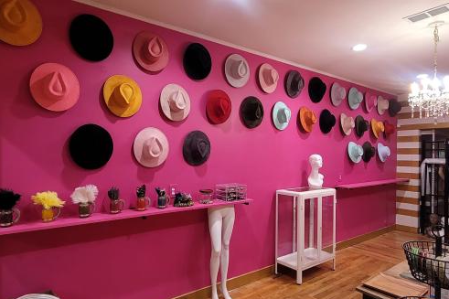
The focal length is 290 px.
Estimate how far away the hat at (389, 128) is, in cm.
504.7
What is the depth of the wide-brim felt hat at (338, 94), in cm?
408.6
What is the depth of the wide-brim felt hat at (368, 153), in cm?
461.3
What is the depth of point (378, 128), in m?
4.789
